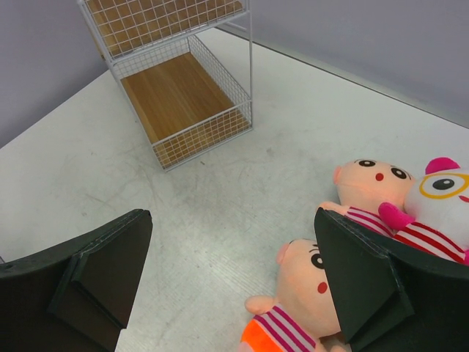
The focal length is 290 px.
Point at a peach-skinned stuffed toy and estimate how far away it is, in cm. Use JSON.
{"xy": [367, 182], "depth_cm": 39.8}
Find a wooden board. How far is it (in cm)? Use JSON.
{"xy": [129, 25], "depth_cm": 34.0}
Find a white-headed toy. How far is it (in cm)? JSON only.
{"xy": [434, 224], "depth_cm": 31.9}
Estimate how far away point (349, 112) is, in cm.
58.5
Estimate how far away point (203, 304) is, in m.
0.417
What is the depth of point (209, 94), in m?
0.627
